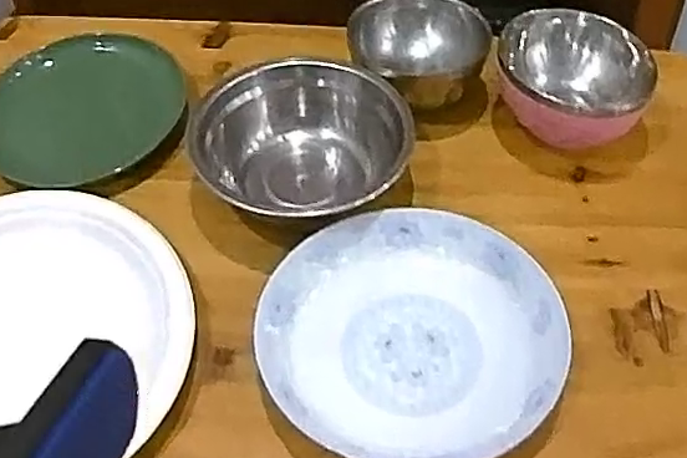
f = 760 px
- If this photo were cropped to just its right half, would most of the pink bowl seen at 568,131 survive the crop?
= yes
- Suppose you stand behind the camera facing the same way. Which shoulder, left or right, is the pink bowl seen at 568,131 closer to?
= right
